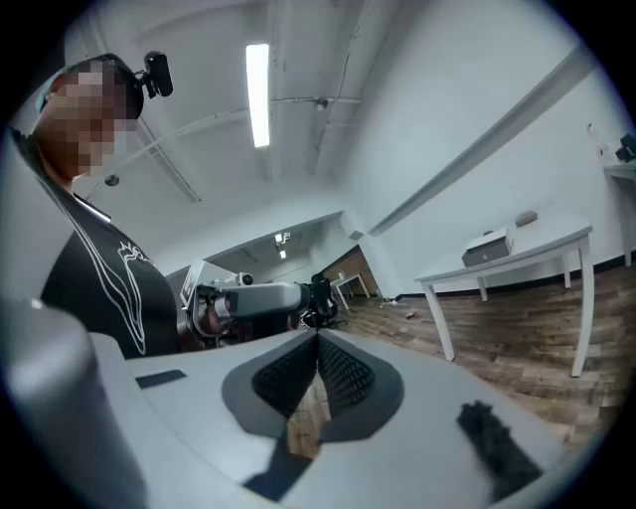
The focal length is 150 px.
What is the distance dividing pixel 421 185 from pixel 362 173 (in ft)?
3.48

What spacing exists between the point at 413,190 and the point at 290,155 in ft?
7.01

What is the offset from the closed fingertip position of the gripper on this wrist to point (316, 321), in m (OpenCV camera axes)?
(-0.029, 1.171, 2.456)

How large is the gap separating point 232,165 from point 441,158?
9.753 ft

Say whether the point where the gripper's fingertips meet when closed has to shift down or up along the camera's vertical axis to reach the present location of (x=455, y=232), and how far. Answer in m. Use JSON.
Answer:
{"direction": "up", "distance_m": 0.297}

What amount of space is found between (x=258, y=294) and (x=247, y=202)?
2895 mm

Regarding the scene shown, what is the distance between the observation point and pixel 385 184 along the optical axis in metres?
1.90

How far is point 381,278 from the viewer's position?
106.03 inches

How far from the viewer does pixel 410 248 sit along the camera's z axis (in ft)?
6.69

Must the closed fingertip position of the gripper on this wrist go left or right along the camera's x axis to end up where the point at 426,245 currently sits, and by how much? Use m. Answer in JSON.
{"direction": "right", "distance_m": 1.465}

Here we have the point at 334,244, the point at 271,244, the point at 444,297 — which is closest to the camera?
the point at 444,297

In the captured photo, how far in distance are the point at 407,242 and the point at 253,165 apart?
114.69 inches

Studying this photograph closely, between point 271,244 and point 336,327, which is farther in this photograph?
point 271,244

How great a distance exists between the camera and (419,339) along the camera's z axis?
1206mm

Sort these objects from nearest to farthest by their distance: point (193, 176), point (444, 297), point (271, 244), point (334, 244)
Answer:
1. point (444, 297)
2. point (193, 176)
3. point (334, 244)
4. point (271, 244)

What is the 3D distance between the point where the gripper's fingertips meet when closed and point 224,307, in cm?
9.5

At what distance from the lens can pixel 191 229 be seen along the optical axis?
2.25 meters

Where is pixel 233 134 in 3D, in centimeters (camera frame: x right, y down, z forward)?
(-124.4, -173.4, 166.7)

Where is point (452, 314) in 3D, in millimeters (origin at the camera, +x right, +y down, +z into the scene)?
(1466, 667, 1247)

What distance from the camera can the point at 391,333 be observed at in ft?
5.24

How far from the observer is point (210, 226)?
91.69 inches

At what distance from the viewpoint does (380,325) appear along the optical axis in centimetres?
194.4

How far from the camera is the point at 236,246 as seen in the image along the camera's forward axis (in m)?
2.35

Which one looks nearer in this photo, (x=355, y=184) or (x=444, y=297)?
(x=444, y=297)

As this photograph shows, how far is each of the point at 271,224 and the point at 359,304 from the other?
263.6cm

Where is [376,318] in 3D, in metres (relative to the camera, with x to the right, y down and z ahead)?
(0.935, 1.055, 2.237)

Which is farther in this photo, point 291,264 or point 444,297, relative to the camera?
point 291,264
